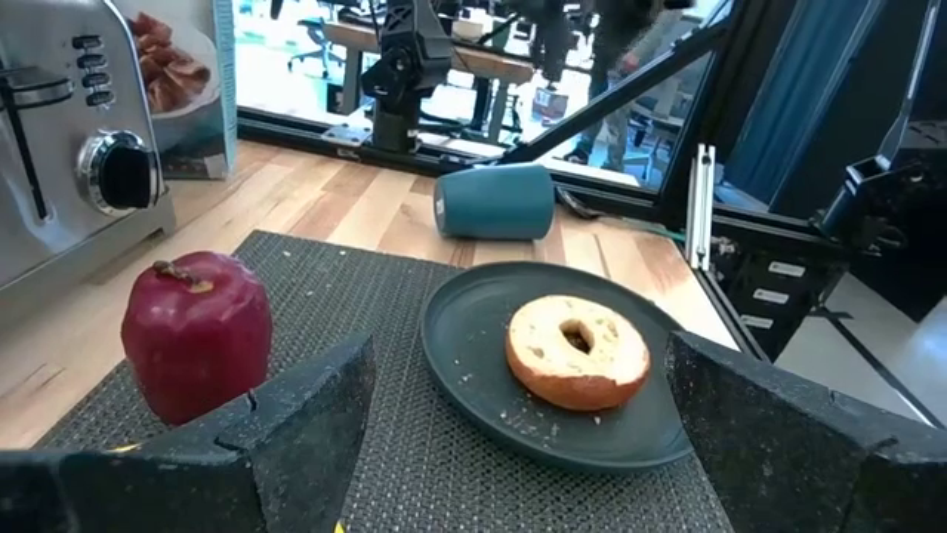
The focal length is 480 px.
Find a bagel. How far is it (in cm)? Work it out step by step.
Position in the image: (564, 345)
Edges: (508, 331), (644, 377)
Apparent size = √((644 - 508)² + (377 - 331)²) = 144 px
Physical size ≈ 8.8 cm
Depth = focal length · physical size / apparent size = 480 · 8.8 / 144 = 29.3 cm
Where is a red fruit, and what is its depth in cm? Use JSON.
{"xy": [199, 323], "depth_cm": 20.3}
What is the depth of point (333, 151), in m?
0.594
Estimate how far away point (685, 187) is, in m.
0.582
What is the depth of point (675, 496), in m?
0.258
